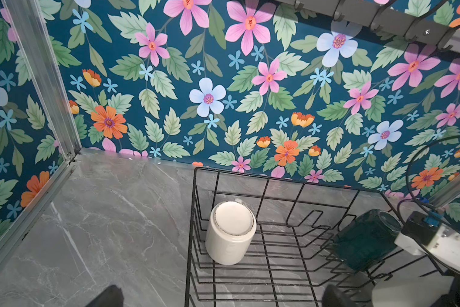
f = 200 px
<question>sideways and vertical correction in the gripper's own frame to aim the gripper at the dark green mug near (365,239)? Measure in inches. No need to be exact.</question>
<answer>You'd move 11 inches right and 7 inches down.</answer>
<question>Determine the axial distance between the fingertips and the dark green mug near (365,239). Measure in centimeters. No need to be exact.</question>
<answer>24 centimeters ahead.</answer>
